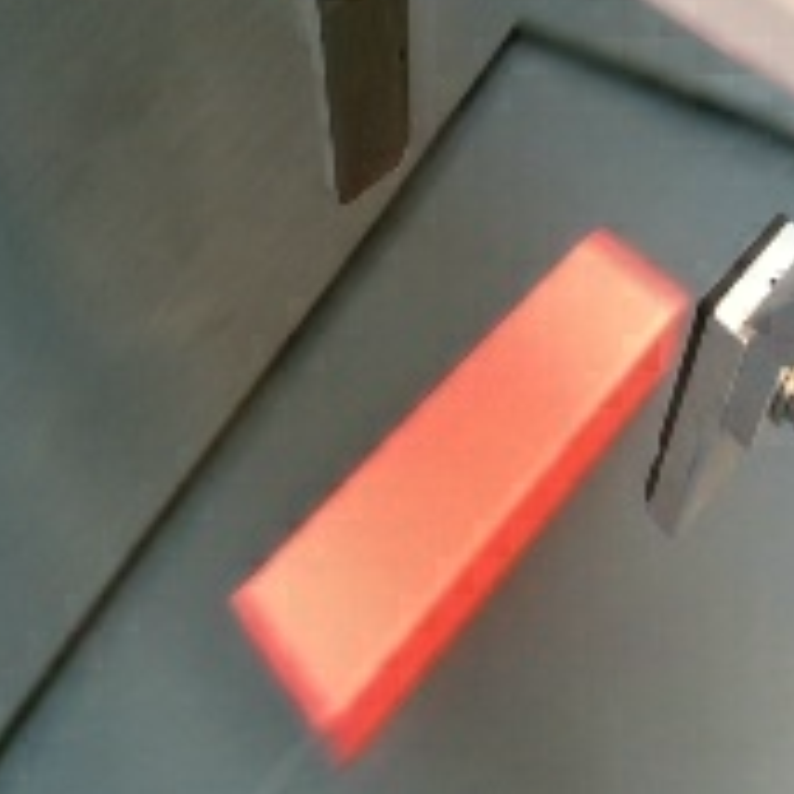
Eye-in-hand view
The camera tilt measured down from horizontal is 48 degrees.
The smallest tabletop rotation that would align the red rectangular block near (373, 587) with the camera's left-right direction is 42 degrees.
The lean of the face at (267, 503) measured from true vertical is 90 degrees.
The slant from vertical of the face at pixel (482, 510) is 87 degrees.
